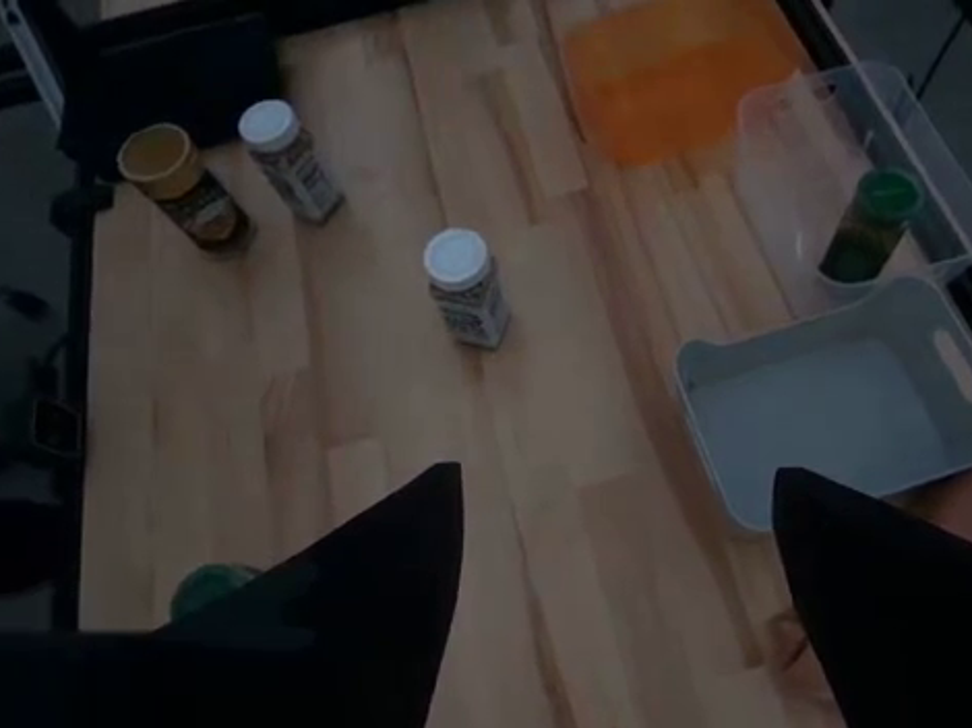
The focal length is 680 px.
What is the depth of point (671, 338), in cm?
55.6
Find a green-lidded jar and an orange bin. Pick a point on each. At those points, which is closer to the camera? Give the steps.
Green-lidded jar: at (884, 207), depth ≈ 45.9 cm
Orange bin: at (669, 58), depth ≈ 67.4 cm
Comparison: 45.9 < 67.4
Answer: green-lidded jar
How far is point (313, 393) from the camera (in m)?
0.56
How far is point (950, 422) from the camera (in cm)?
48.5
